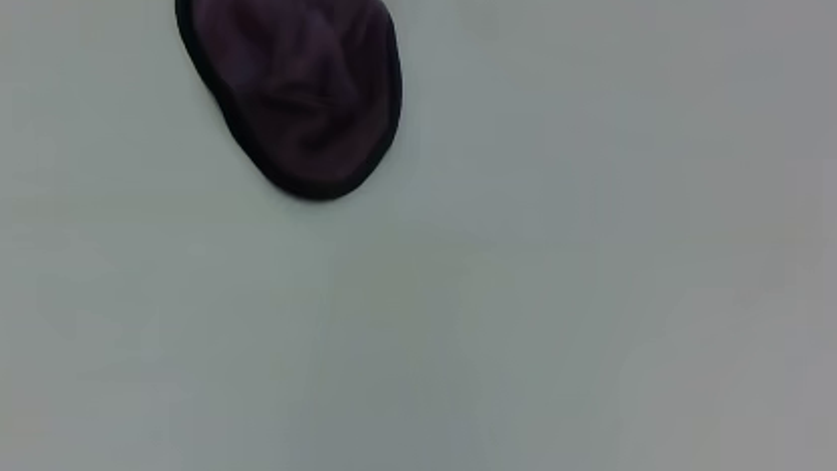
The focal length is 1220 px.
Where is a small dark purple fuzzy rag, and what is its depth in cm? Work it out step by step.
Location: (284, 23)
Endpoints: (177, 8), (401, 99)
Apparent size = sqrt((401 - 177)^2 + (99 - 8)^2) = 242 px
Physical size ≈ 12.5 cm
Depth = focal length * physical size / apparent size = 1220 * 12.5 / 242 = 63.0 cm
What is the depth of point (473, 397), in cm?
52.9
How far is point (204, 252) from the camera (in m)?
0.559
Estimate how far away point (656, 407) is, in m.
0.532
